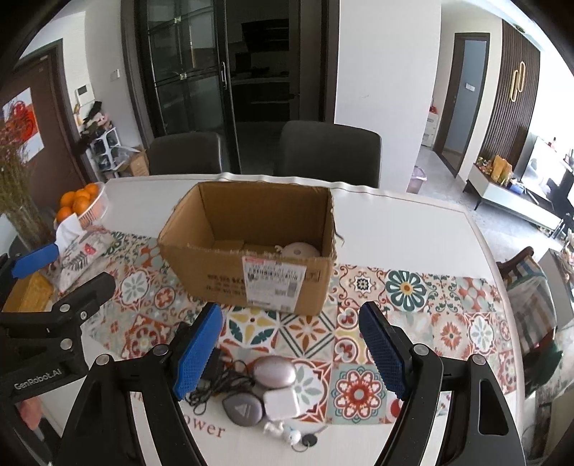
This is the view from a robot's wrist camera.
<question>Need to know if the patterned tablecloth at (445, 333) is further from the camera than the point at (405, 341).
A) No B) Yes</question>
<answer>B)</answer>
<question>Find the distance between the point at (149, 86) and the camera.
A) 206 centimetres B) 114 centimetres</question>
<answer>B)</answer>
<question>Can you see whether the point at (215, 129) or the point at (469, 162) is farther from the camera?
A) the point at (469, 162) B) the point at (215, 129)</question>
<answer>A)</answer>
